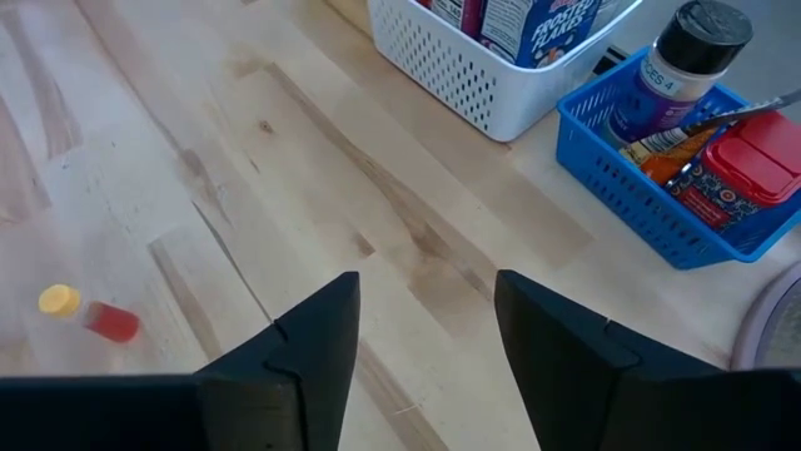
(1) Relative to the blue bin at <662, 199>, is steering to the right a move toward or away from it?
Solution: toward
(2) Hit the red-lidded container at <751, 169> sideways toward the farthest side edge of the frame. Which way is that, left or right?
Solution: left
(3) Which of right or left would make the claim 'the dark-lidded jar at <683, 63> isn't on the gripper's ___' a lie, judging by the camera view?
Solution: right
